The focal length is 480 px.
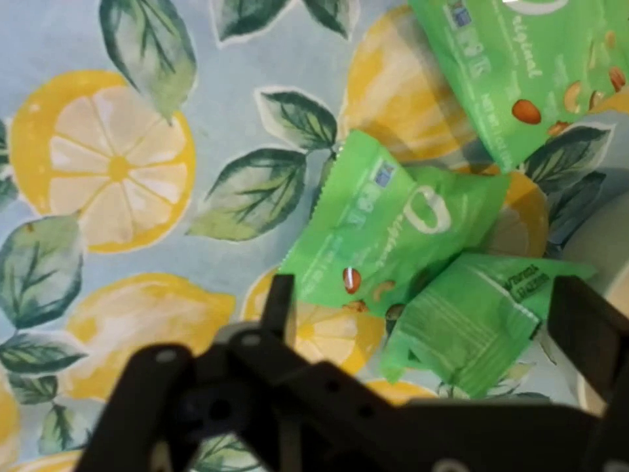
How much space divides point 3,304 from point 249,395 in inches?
6.75

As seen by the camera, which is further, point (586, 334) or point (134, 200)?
point (134, 200)

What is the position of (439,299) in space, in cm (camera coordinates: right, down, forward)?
(5.6, 2.9, 21.3)

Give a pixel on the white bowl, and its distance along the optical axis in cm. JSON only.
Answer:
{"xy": [622, 226], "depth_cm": 20.4}

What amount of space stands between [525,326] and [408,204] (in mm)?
68

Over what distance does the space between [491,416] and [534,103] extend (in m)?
0.153

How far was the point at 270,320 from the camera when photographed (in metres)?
0.127

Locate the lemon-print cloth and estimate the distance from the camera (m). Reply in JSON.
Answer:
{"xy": [223, 86], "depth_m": 0.205}

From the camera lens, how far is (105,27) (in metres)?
0.193

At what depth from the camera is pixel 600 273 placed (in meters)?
0.196

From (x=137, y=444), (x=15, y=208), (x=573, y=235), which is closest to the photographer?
(x=137, y=444)

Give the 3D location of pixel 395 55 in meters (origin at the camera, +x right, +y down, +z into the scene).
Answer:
(0.035, -0.078, 0.208)

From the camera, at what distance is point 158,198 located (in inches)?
8.61

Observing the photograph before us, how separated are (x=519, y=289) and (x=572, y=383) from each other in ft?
0.178

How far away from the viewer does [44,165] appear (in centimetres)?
20.9

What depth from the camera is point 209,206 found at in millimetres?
223

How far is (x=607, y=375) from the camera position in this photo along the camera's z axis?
12.6cm

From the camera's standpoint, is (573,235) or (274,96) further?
(573,235)

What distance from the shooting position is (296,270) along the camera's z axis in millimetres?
226
